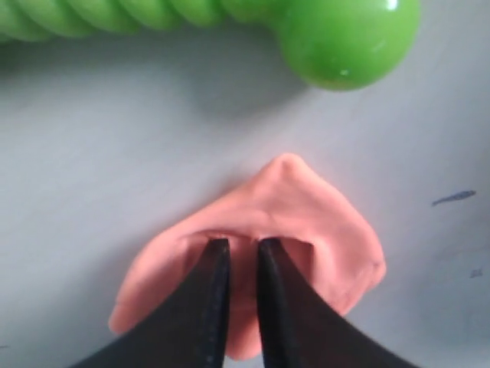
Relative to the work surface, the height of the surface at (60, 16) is 2 centimetres.
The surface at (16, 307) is 0 centimetres above the work surface.
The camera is 11 centimetres above the work surface.
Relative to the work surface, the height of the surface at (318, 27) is 3 centimetres.
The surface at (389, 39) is 3 centimetres above the work surface.
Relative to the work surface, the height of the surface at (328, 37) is 3 centimetres.
